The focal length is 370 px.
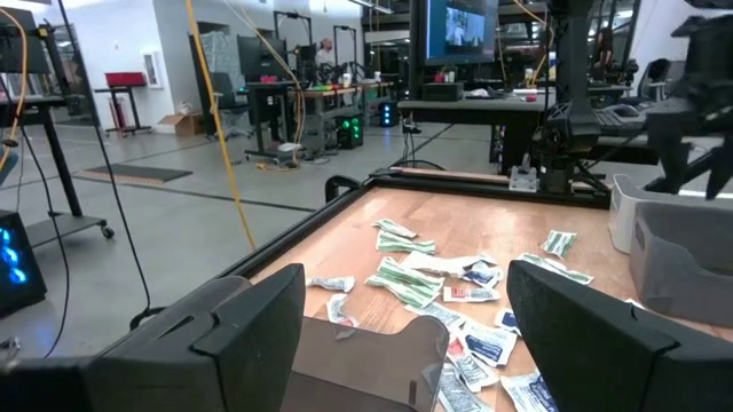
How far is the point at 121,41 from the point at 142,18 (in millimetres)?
471

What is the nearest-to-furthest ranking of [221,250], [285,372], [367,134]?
[285,372]
[221,250]
[367,134]

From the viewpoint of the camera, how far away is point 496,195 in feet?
2.369

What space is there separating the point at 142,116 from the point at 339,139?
2880 mm

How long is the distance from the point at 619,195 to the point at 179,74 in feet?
18.684

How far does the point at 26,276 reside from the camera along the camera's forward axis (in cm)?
187.3

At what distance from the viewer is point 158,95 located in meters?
5.044

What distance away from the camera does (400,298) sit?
1.348ft

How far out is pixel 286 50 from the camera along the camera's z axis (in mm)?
4432

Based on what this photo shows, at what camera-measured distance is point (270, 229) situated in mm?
2654

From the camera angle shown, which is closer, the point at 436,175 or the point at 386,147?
the point at 436,175

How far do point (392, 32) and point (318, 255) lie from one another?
4.935 meters

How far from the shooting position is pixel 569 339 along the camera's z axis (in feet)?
0.257

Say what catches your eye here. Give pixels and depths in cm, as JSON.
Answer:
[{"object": "packets", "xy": [469, 294], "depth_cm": 41.4}]

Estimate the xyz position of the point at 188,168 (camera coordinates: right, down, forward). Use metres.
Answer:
(-1.977, -0.447, 4.025)

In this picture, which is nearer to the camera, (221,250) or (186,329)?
(186,329)

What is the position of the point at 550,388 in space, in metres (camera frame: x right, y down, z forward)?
(0.043, 0.042, 0.087)

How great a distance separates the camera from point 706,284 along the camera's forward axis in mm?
338
